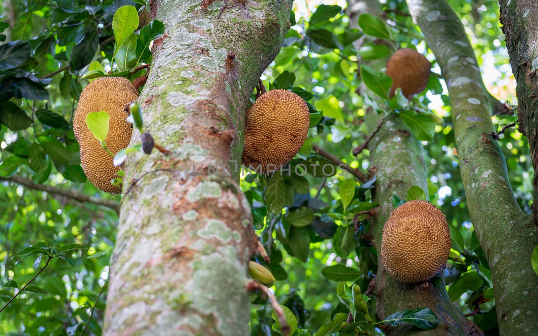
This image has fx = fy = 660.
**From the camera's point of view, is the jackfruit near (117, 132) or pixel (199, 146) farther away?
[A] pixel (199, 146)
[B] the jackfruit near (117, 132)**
B

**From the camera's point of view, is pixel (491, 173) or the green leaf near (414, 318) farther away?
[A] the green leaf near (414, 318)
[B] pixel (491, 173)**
B

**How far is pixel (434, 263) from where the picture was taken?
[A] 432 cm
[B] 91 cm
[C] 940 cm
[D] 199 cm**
D

